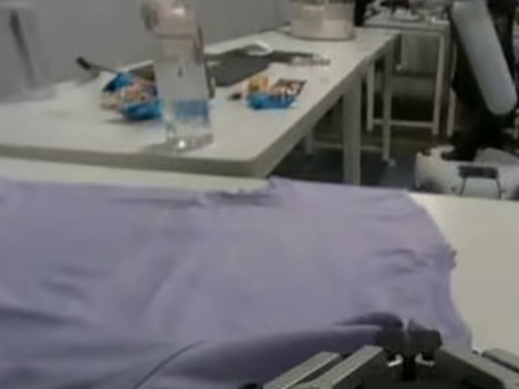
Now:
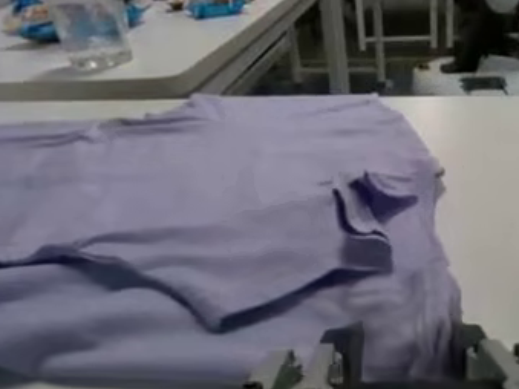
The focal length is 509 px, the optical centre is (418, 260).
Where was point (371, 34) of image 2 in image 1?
[379, 116]
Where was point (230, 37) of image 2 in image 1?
[286, 128]
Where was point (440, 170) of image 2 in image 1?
[453, 252]
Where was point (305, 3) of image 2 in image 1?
[334, 98]
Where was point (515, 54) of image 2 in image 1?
[508, 148]
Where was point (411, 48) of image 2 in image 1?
[414, 132]
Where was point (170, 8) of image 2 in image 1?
[230, 96]
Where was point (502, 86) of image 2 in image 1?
[495, 176]
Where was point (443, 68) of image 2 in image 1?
[443, 155]
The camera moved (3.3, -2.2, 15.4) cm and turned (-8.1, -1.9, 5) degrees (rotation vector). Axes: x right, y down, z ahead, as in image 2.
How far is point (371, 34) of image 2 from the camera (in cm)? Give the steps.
In image 1: (379, 116)
Lens distortion: small
Corrected for the turn = (379, 116) rotated by (8.1, 1.9, -5) degrees = (378, 39)
Disparity in x = 378 - 371 = 7 px, too small to triangulate
Estimated depth ≈ 369.9 cm
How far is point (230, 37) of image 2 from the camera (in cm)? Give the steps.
In image 1: (286, 128)
Lens distortion: small
Corrected for the turn = (286, 128) rotated by (8.1, 1.9, -5) degrees = (284, 61)
Disparity in x = 284 - 230 = 54 px
Pixels from centre = 284 - 418 = -134 px
Depth = (focal length × move right - pixels from centre × move ahead) / disparity = (509 × 3.3 - (-134) × 15.4) / 54 = (1679.7 - (-2063.6)) / 54 = 3743.3 / 54 = 69.3 cm
